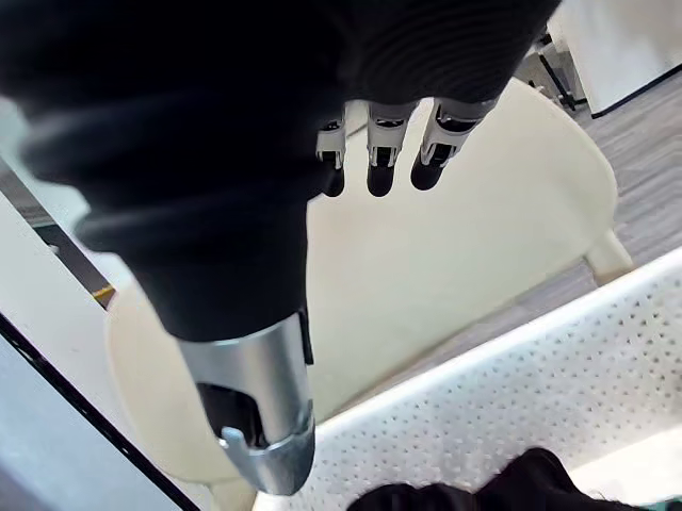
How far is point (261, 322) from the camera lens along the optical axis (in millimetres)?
66

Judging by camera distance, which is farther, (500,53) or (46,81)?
(500,53)

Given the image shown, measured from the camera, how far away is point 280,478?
0.082m

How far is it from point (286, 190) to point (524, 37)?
2.40 inches

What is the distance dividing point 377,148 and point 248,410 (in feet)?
0.454

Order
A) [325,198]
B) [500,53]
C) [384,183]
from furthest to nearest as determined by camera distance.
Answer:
[325,198] > [384,183] > [500,53]

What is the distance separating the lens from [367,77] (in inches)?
2.63

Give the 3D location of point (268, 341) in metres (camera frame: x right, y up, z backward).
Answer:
(-0.013, -0.015, -0.066)

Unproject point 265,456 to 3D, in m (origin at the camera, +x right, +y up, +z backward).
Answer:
(-0.015, -0.045, -0.076)

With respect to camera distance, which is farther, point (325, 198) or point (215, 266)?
point (325, 198)

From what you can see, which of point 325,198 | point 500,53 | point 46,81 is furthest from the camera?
point 325,198

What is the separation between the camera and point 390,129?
0.146 metres

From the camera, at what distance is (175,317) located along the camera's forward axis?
0.062 m

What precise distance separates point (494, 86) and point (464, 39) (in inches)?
1.00

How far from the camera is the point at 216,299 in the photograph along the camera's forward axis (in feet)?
0.196

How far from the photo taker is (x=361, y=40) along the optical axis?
0.180 ft

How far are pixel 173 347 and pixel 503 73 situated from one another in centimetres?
24.6

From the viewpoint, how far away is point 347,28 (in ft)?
0.166

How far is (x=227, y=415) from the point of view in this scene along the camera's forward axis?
71mm

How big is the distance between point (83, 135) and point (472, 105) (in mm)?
100

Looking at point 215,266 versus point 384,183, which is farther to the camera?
point 384,183

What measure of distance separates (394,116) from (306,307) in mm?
101

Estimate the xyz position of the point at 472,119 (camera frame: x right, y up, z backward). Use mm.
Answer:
(52, 54, -118)
